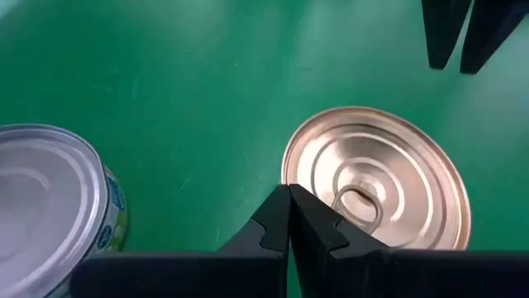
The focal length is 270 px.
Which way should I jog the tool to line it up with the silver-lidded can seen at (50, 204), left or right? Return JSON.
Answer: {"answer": "left"}
